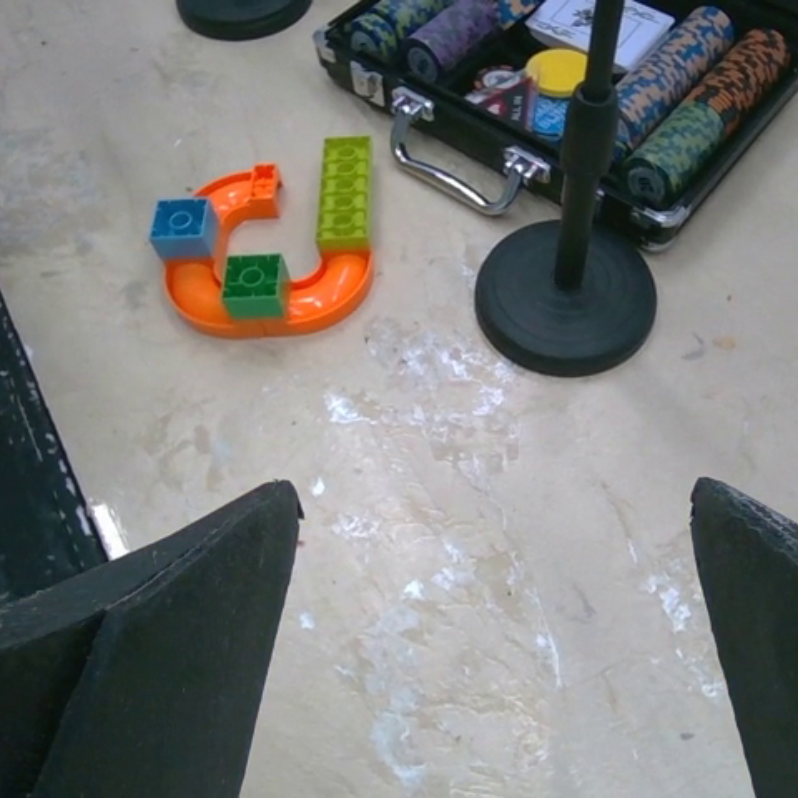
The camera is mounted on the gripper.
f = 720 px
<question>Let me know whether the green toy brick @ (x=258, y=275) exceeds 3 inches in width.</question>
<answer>no</answer>
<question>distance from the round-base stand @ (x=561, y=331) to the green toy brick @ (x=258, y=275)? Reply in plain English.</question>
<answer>The round-base stand @ (x=561, y=331) and the green toy brick @ (x=258, y=275) sit about 6.9 inches from each other.</answer>
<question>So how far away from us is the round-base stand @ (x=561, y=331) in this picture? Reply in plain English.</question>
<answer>Relative to the camera, the round-base stand @ (x=561, y=331) sits at a depth of 16.3 inches.</answer>
